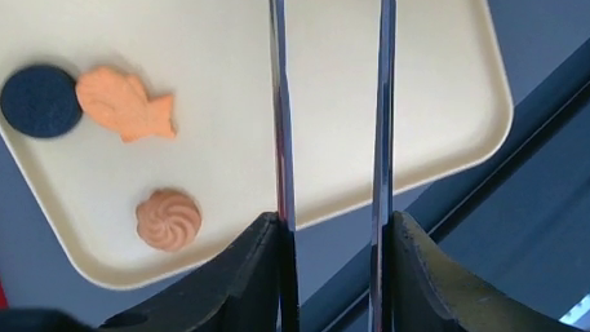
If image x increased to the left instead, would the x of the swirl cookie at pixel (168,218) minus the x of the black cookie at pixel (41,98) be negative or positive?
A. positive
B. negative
B. negative
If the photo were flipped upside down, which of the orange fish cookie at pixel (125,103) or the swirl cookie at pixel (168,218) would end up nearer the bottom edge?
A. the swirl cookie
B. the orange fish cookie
B. the orange fish cookie
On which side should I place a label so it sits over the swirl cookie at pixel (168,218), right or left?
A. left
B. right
A. left
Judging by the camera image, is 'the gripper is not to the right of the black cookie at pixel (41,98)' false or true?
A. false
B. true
A. false
